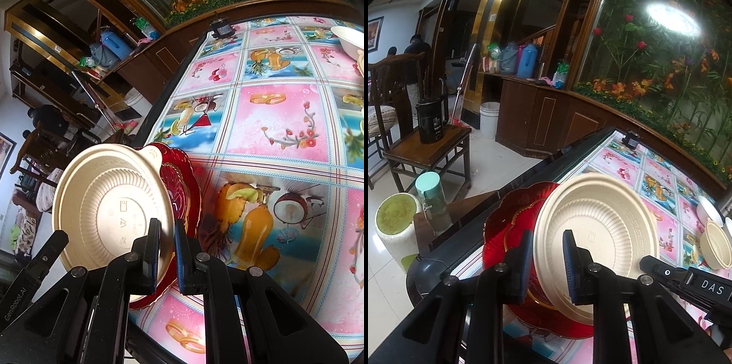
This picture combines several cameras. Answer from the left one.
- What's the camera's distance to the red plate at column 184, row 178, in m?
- ~0.160 metres
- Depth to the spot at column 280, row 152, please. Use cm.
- ~15.9 centimetres
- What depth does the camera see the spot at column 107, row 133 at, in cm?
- ~236.0 centimetres
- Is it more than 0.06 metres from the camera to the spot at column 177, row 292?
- Yes
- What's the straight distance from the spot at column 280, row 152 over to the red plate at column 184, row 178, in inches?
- ~4.2 inches
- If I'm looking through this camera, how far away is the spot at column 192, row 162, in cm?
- ~21.9 centimetres
